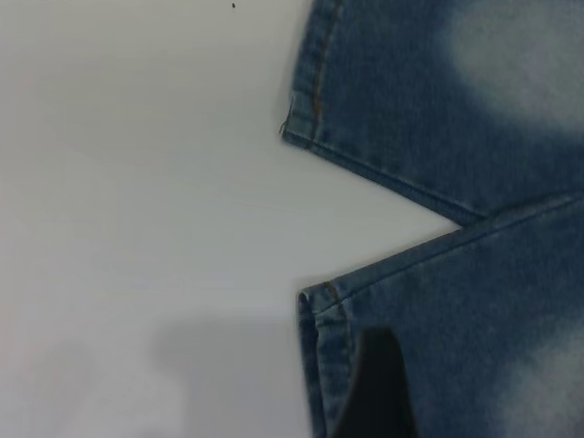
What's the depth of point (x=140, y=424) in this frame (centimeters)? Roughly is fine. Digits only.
31

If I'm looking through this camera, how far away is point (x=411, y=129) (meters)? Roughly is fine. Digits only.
0.37

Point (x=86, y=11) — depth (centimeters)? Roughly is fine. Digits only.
40

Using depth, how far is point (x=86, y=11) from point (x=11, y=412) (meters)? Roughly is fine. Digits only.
0.24

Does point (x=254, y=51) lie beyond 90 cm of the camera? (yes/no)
No.

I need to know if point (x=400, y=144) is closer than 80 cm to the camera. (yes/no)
Yes.

